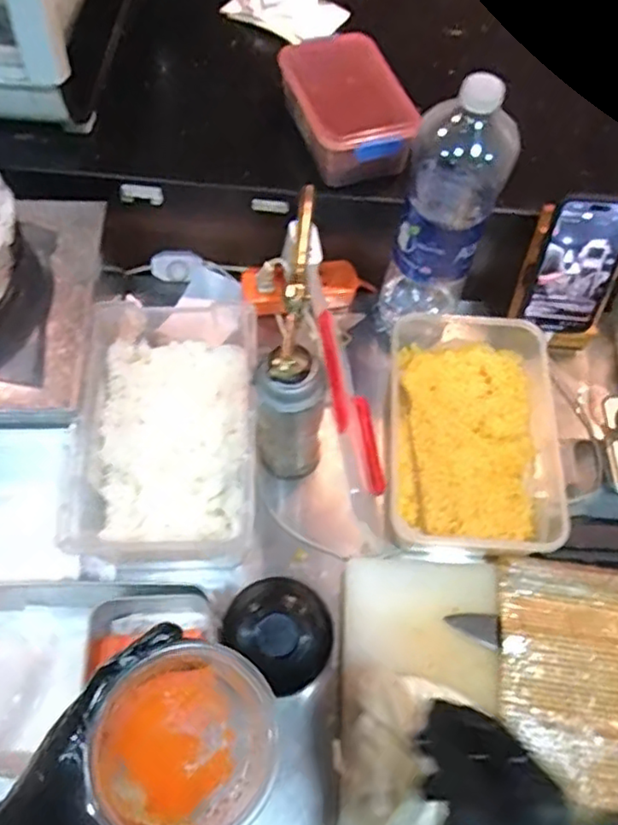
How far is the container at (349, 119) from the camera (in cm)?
67.6
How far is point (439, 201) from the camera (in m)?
0.610
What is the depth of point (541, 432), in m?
0.657
